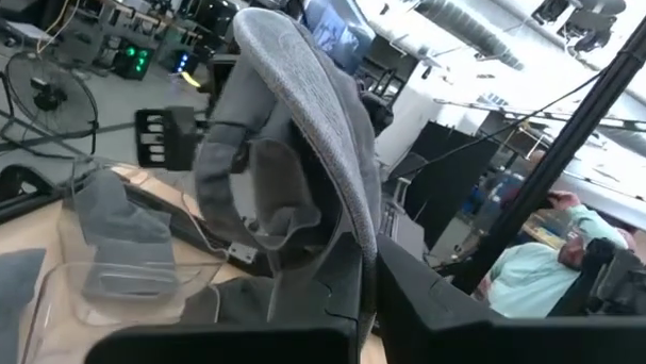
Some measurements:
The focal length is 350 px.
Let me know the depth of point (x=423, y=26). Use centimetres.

485.4 cm

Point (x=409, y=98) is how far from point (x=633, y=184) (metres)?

3.099 m

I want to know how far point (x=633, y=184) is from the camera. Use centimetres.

432.8 cm

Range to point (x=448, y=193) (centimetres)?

350.3 cm

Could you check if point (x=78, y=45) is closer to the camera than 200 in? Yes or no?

yes

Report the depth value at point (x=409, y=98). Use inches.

198.1 in

